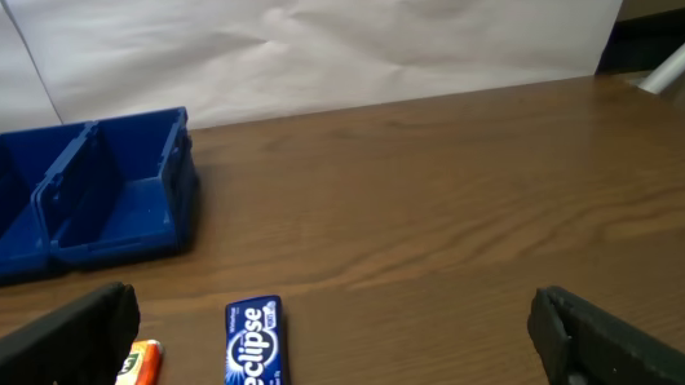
gripper tip distance to the blue pack at (255, 340): 19.6 centimetres
horizontal and vertical TCP correction for the orange box at (138, 363): 12.7 centimetres left, 16.7 centimetres down
sideways move to the tray at (69, 199): 23.8 centimetres left
axial distance tip to the orange box at (138, 363): 9.6 centimetres
fingertips to the tray at (69, 199) along approach axis: 22.7 centimetres
